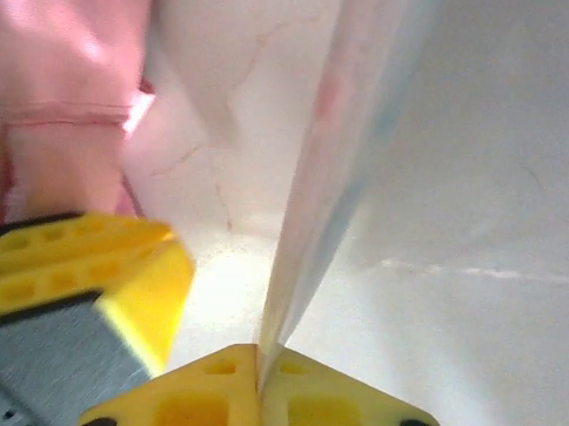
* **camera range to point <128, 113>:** 17.6 centimeters
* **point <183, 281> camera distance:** 15.1 centimeters
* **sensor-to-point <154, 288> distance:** 13.6 centimeters
